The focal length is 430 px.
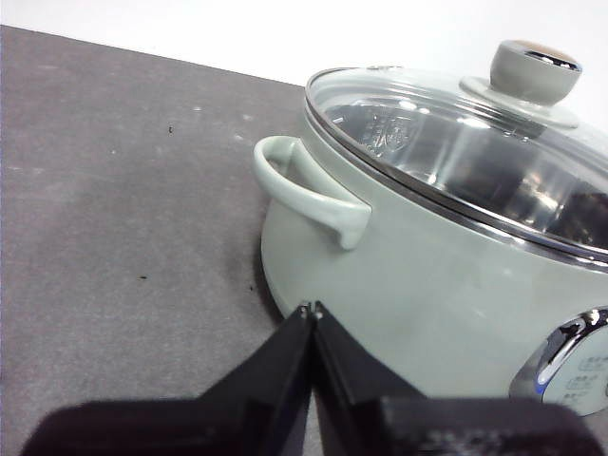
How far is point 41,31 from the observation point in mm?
657

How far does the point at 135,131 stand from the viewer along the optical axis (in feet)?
1.55

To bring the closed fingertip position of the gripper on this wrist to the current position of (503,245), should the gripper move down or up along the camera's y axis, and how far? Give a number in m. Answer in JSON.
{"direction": "up", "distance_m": 0.020}

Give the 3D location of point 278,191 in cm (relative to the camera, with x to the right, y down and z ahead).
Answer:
(-1.6, -1.8, 20.8)

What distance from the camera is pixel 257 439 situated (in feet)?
0.21

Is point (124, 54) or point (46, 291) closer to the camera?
point (46, 291)

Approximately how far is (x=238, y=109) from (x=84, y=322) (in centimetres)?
40.8

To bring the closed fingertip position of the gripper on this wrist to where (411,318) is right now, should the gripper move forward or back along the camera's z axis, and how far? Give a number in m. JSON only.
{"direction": "forward", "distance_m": 0.078}

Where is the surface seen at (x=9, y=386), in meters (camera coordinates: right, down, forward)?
(-0.155, 0.081, 0.221)

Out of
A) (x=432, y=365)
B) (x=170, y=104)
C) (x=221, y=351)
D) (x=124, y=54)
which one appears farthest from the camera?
(x=124, y=54)

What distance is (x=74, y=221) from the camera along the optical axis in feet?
1.09

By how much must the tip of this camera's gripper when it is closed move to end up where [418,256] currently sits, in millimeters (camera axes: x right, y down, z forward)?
(49, -14, 64)

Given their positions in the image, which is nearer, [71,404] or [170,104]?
[71,404]

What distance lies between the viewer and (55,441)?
52 mm

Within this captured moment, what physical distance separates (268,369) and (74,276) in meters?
0.25

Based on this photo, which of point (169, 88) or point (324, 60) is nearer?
point (169, 88)

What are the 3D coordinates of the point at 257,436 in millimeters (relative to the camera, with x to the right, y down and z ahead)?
(-8, 31, 64)

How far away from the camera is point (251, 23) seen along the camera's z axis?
712mm

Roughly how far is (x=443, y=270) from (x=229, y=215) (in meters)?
0.24

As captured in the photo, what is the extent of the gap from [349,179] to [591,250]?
0.11 meters

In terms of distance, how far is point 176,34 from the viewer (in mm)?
699

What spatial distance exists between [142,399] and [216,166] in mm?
271

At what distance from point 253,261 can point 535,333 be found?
0.21m

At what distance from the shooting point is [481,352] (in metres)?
0.21

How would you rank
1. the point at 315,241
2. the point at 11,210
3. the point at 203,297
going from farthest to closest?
the point at 11,210 → the point at 203,297 → the point at 315,241

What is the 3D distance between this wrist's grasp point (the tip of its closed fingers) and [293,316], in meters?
0.02

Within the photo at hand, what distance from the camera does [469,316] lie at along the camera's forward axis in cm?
19.9
